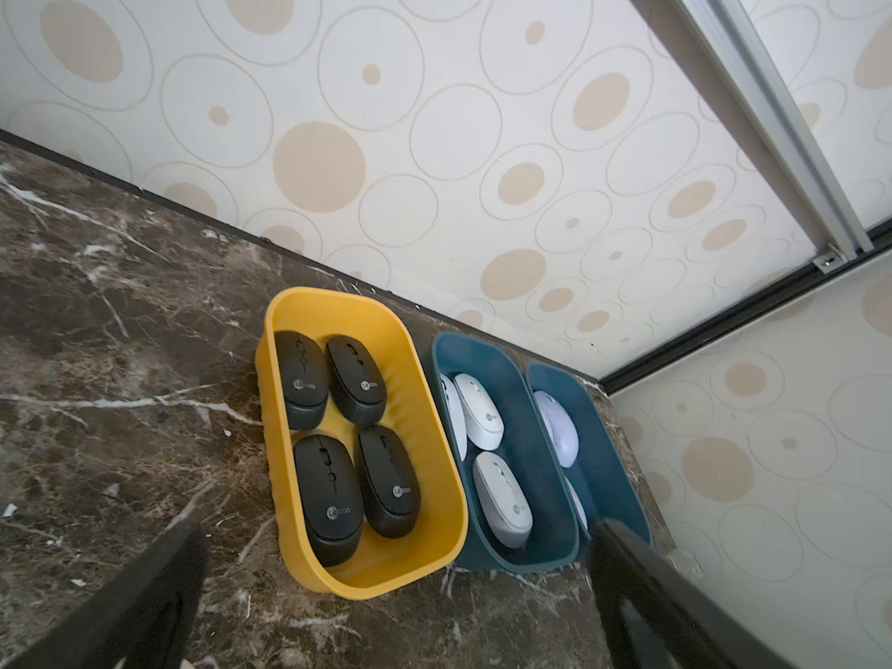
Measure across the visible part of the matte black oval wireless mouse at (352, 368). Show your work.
True size ≈ 9.5 cm
Edge pixels: (343, 335), (368, 425)
Size in pixels = √((368 − 343)² + (425 − 335)²) = 93 px
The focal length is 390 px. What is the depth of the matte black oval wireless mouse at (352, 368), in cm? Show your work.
Distance from the camera = focal length × true size ÷ size in pixels = 390 × 9.5 ÷ 93 = 39.8 cm
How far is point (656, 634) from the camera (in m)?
0.07
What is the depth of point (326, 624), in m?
0.29
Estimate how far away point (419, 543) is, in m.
0.34
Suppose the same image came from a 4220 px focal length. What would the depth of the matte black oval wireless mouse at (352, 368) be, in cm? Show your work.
Distance from the camera = focal length × true size ÷ size in pixels = 4220 × 9.5 ÷ 93 = 431.1 cm
